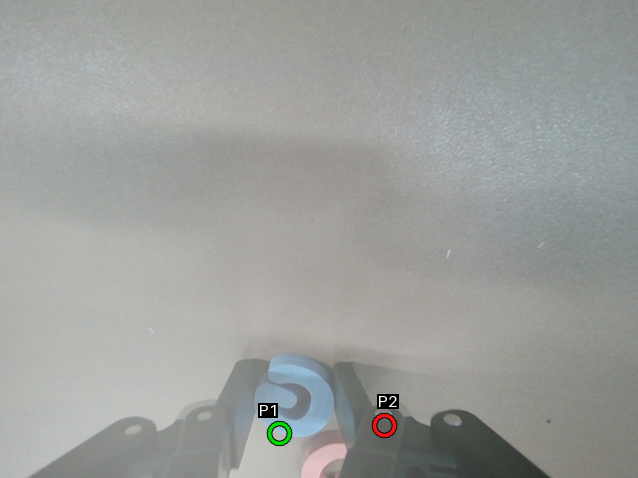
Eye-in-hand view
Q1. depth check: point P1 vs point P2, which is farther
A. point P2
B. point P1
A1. B.

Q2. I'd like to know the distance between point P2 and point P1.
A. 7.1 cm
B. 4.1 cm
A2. A.

